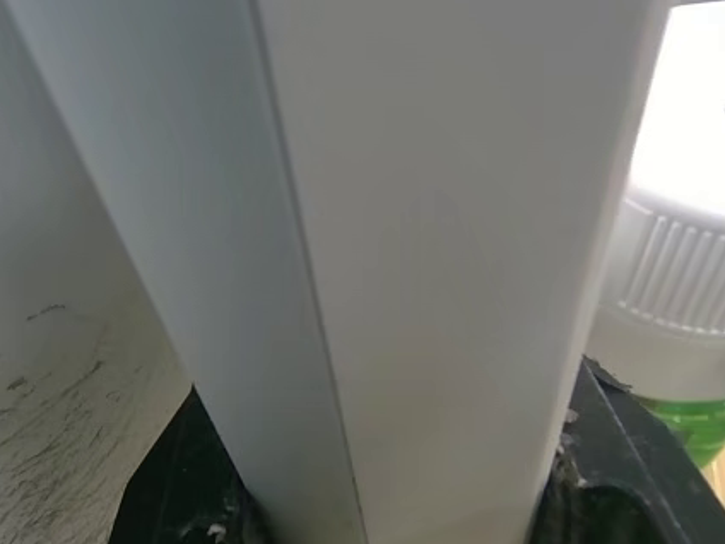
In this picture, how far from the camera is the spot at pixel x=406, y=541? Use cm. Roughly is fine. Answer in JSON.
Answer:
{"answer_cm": 7}
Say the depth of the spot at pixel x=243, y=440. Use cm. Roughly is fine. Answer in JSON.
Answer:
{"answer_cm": 6}
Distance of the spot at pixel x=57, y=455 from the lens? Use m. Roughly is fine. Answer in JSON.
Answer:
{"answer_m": 0.10}
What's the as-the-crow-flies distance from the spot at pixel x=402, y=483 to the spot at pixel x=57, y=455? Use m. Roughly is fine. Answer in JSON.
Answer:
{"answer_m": 0.07}
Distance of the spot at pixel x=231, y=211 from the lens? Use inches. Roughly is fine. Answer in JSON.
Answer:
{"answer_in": 2}
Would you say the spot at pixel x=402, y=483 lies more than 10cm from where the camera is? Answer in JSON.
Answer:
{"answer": false}
